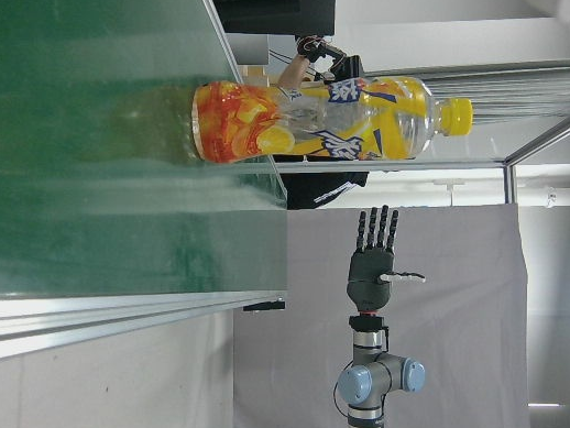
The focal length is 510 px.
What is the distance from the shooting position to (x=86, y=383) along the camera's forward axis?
25.52 inches

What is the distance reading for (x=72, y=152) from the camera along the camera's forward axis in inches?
8.40

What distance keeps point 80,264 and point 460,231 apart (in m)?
1.563

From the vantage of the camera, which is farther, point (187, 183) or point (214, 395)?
point (214, 395)

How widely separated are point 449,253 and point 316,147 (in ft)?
4.334

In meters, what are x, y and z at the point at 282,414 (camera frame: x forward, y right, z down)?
(1.595, -0.008, 0.633)

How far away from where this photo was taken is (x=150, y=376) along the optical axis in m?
0.871

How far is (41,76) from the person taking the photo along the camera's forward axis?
19.2 cm

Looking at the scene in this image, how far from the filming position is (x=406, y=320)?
1614mm

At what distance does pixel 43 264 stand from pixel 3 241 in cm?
2.5

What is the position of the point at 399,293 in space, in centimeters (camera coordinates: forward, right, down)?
(162.9, 37.2, 25.6)

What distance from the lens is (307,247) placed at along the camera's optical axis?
165.7 cm

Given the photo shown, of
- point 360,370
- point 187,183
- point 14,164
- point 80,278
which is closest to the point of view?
point 14,164

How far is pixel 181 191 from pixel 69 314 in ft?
0.588

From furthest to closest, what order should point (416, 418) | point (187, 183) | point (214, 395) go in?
point (416, 418)
point (214, 395)
point (187, 183)

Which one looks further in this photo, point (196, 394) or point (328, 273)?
point (328, 273)

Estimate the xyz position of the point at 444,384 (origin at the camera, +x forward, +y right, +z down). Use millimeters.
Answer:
(1574, 498, 535)

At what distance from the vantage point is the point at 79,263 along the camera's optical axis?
0.218 meters

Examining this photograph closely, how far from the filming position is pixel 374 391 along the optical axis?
110.5cm

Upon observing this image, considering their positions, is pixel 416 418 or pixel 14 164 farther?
pixel 416 418

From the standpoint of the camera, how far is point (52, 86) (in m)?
0.199

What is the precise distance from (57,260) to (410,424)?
158.0 centimetres

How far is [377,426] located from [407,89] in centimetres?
91.0
